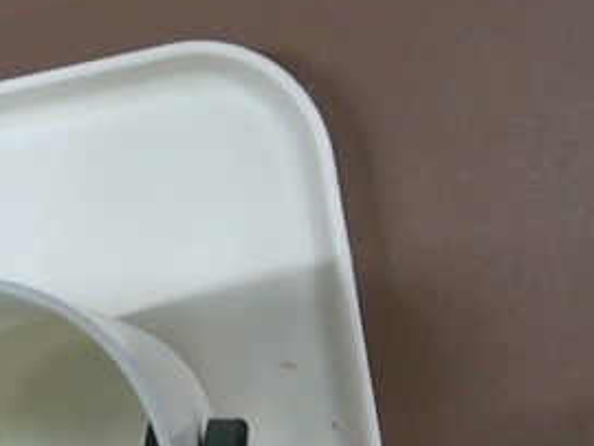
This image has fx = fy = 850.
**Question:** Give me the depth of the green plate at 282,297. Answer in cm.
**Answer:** Not visible

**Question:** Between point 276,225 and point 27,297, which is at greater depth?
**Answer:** Point 276,225

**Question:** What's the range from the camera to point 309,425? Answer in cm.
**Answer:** Approx. 20.1 cm

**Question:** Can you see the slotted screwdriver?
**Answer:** No

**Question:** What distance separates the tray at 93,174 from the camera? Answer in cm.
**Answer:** Approx. 21.2 cm

